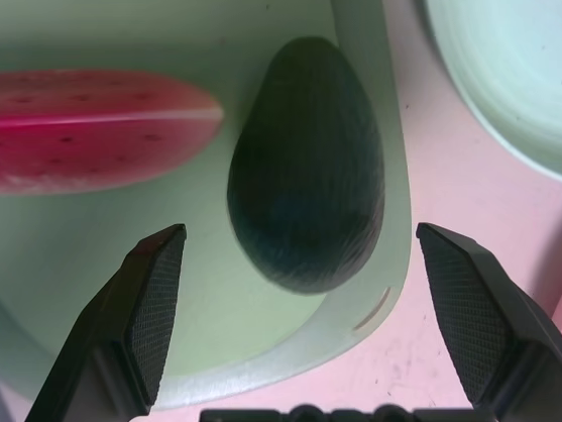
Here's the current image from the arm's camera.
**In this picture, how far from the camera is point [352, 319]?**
Roughly 195 millimetres from the viewpoint.

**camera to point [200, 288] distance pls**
It's roughly 185 millimetres from the lens.

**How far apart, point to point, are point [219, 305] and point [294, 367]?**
Just about 51 millimetres.

